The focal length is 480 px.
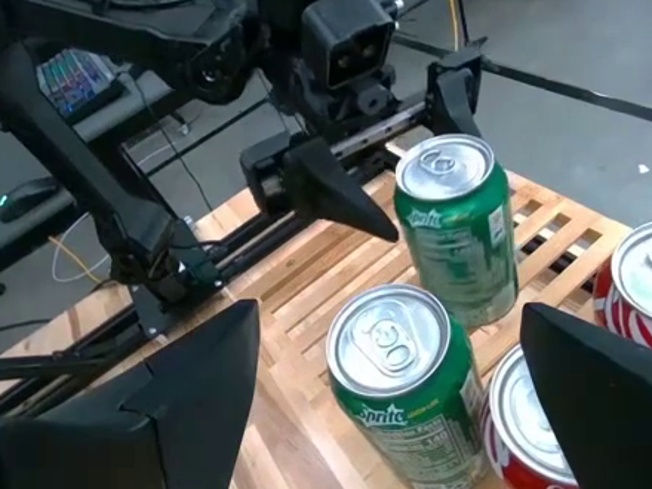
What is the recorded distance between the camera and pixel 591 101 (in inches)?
76.79

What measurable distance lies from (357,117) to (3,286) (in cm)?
284.8

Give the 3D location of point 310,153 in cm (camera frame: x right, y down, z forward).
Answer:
(-0.9, -5.6, 29.3)

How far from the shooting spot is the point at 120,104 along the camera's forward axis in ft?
3.124

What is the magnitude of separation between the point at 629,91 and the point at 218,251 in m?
1.957

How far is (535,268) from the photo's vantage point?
341 mm

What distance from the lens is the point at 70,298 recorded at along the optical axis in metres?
2.323

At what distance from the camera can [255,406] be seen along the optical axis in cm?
55.5

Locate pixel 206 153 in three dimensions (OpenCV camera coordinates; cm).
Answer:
(-69.7, -53.8, 287.2)

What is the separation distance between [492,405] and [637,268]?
0.081 meters

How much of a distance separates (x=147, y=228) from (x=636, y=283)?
0.550m

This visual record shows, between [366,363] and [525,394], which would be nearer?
[525,394]

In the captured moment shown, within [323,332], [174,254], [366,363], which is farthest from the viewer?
[174,254]

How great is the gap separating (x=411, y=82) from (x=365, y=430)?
2578 mm

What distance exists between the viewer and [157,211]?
0.619 m

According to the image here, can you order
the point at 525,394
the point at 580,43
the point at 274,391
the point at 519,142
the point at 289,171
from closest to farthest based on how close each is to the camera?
the point at 525,394 < the point at 289,171 < the point at 274,391 < the point at 519,142 < the point at 580,43

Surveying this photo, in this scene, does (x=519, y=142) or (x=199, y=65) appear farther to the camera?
(x=519, y=142)

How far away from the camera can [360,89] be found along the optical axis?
315mm

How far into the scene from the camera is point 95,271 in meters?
2.377

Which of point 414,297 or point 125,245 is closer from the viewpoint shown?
point 414,297

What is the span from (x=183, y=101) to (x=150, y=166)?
2173 millimetres

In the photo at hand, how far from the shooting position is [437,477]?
8.89 inches

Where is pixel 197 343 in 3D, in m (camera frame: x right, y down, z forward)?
(-0.021, 0.017, 0.082)
